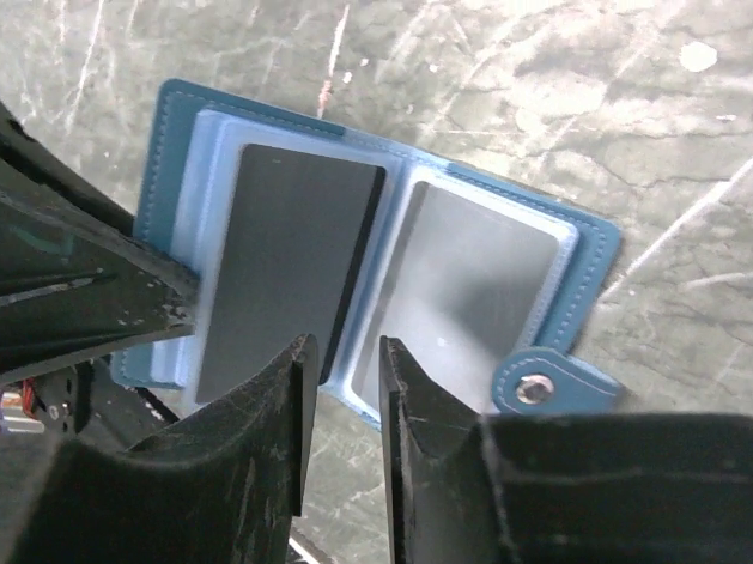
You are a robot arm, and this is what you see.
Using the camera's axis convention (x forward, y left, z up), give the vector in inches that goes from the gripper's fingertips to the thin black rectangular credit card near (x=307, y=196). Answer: 0.7, 0.5, 1.8
